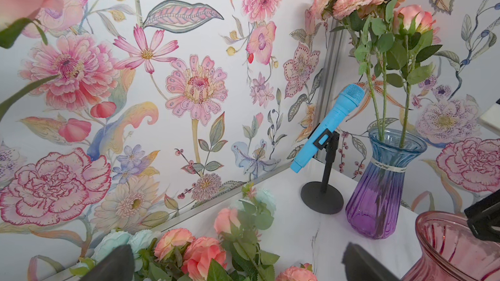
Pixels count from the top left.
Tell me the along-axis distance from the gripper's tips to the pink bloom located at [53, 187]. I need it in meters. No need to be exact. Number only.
0.23
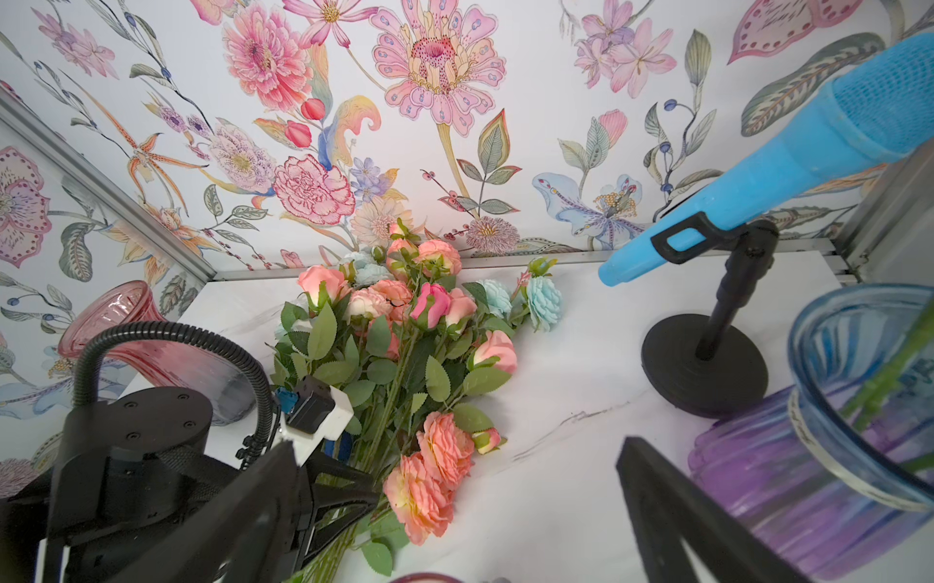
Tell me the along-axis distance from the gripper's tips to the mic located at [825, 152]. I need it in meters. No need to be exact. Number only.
0.12
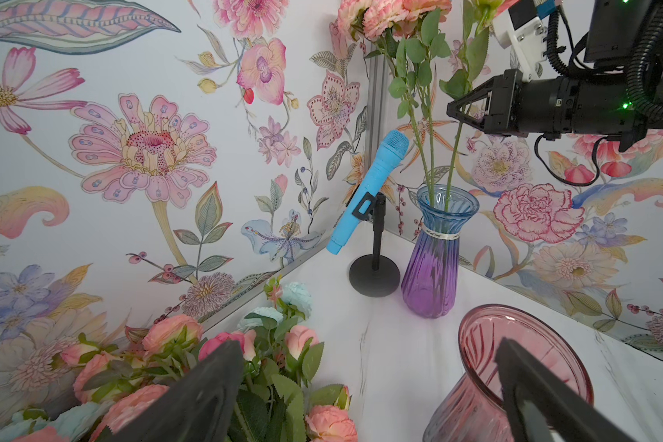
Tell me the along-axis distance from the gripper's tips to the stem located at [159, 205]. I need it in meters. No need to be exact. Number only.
0.27
